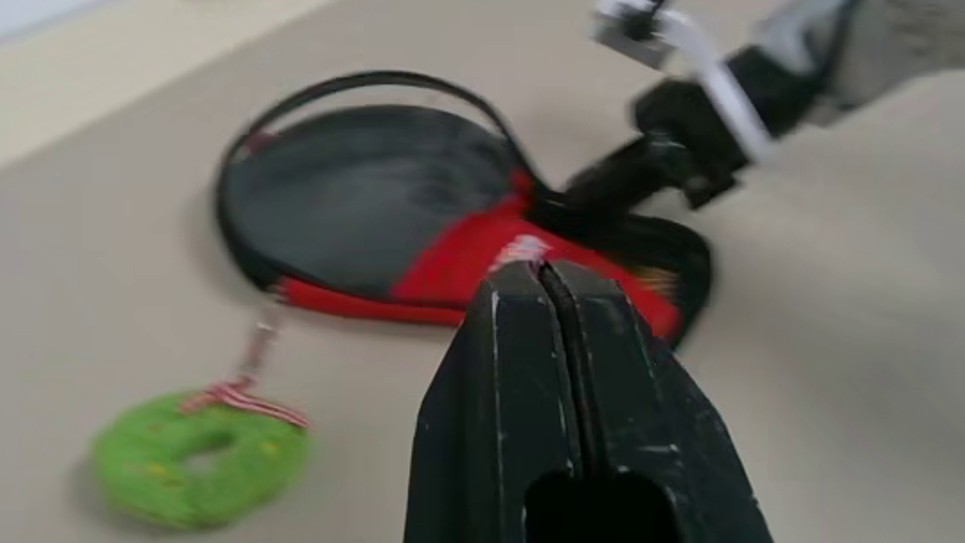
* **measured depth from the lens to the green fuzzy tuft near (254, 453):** 268mm
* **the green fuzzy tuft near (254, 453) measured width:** 48mm
